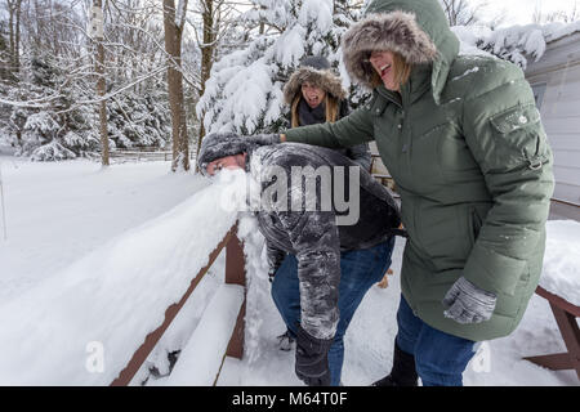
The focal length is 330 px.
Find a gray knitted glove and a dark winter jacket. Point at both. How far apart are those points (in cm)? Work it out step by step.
Gray knitted glove: at (468, 303), depth: about 95.2 cm
Dark winter jacket: at (311, 222), depth: about 98.1 cm
Difference in the image plane: about 51.3 cm
Depth difference = 98.1 - 95.2 = 2.9 cm
Distance = sqrt(difference in the image plane^2 + depth difference^2) = sqrt(51.3^2 + 2.9^2) = 51.4 cm
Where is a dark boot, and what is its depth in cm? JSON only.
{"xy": [400, 371], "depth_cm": 149.0}
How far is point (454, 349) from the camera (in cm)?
109.0
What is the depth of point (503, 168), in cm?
84.8
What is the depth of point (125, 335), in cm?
63.3
